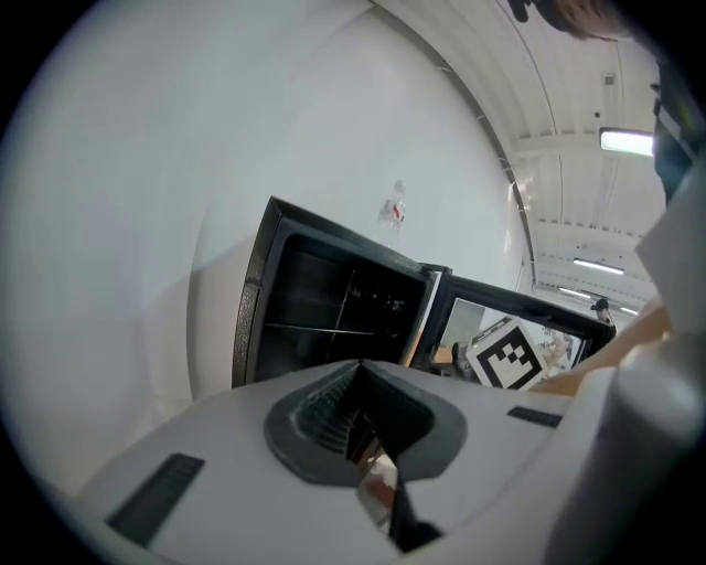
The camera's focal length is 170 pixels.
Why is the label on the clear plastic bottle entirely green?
The label on the clear bottle isn't green; it has red and white on it.
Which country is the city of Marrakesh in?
Marrakesh is in Morocco.
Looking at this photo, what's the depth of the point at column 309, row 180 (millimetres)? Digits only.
515
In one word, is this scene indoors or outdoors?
Indoors
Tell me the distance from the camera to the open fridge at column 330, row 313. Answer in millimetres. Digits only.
592
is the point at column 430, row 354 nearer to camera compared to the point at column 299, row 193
Yes
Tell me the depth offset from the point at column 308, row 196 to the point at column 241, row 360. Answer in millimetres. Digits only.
-328
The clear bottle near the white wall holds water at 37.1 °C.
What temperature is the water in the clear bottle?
The water in the clear bottle is at 37.1 °C.
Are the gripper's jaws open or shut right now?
They look partly open.
